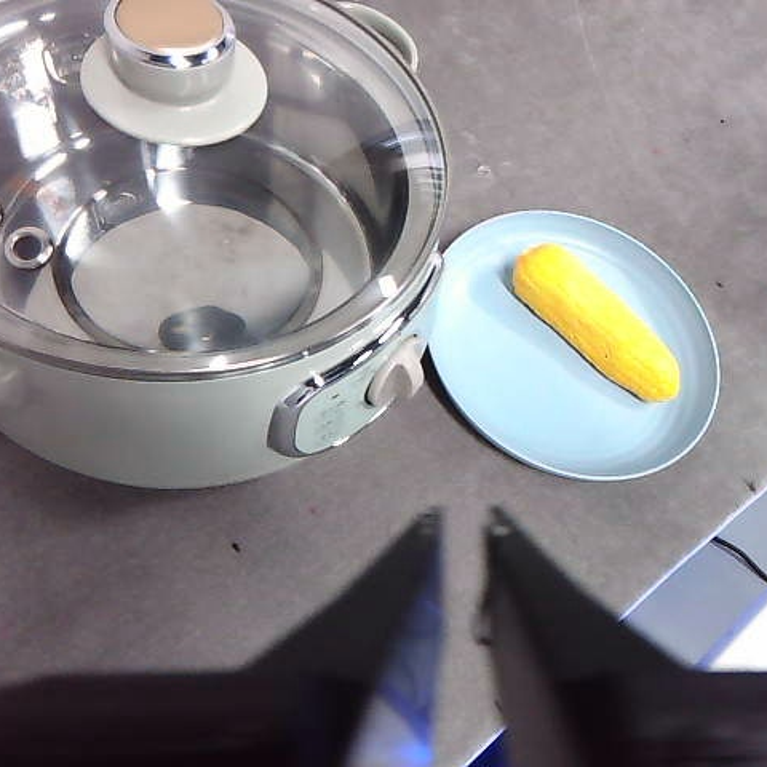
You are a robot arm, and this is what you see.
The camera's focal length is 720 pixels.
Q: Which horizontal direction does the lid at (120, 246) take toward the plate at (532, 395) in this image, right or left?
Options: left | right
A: right
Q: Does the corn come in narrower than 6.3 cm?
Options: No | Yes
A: Yes
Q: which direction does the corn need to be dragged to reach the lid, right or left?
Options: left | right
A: left
